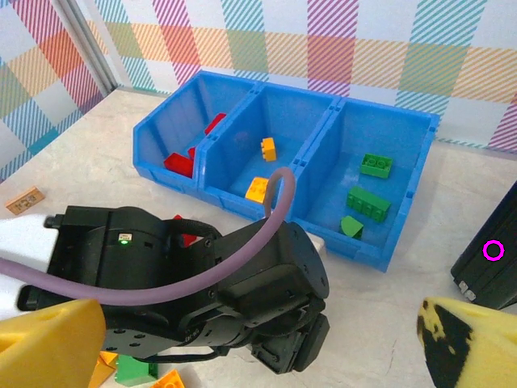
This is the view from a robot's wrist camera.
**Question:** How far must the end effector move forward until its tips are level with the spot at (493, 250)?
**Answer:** around 0.200 metres

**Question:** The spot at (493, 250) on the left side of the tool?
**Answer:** nope

